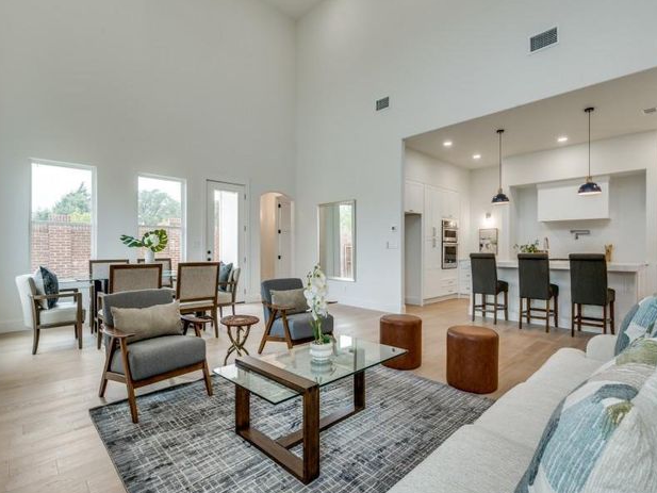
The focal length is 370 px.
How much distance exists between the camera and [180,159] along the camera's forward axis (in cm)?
675

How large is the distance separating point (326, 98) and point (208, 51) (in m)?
2.42

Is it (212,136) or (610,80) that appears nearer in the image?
(610,80)

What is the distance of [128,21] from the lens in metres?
6.26

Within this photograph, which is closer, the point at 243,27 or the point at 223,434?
the point at 223,434

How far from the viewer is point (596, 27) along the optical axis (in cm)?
413

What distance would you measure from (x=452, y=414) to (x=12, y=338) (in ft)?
17.7

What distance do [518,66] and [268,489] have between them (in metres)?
5.48

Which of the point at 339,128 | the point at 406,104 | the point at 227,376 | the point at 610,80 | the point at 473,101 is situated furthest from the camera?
the point at 339,128

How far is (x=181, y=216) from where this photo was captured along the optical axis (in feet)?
22.5

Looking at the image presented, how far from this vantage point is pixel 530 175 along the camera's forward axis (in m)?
6.99

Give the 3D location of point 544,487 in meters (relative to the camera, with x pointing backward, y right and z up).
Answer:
(-0.61, 0.38, -0.42)

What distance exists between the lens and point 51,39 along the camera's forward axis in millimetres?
5558

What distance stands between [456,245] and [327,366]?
22.4 ft

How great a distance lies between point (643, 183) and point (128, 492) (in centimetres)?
812

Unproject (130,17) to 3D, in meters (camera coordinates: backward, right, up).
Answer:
(-6.29, -3.28, 3.81)

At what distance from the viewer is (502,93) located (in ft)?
16.2

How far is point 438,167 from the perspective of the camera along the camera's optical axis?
25.6 ft

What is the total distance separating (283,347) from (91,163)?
4.20m

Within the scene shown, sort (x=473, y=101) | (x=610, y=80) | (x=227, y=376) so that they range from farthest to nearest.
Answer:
(x=473, y=101)
(x=610, y=80)
(x=227, y=376)

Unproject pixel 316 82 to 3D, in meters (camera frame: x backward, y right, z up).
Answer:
(-8.03, -0.23, 3.58)

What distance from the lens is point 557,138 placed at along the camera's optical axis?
6126 mm
